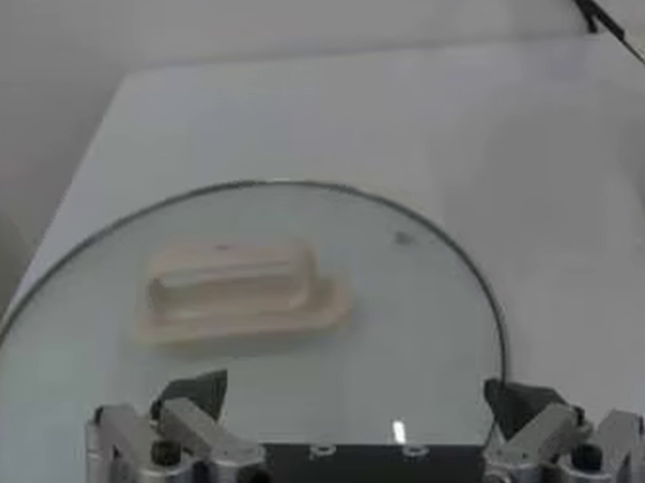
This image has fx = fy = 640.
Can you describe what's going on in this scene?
The two dark-tipped fingers of a gripper are open at the bottom of the view, over a round see-through piece with a thin dark rim and a pale handle. It sits on a plain white surface, and part of something thin and black shows in the top right corner. The picture is rather soft and blurry.
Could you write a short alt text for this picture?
A robot gripper reaches toward a round, clear lid with a cream-coloured handle on a white surface.
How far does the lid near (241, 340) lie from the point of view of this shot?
0.342 metres
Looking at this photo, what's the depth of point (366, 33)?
0.586 metres
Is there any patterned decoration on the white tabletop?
No, the white surface looks plain, with only some soft shadows or reflections on it.
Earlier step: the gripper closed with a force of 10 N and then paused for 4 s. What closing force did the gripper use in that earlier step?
It closed with a force of 10 N.
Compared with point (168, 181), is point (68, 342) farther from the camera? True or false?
false
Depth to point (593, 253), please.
0.379 metres
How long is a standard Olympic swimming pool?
50 metres
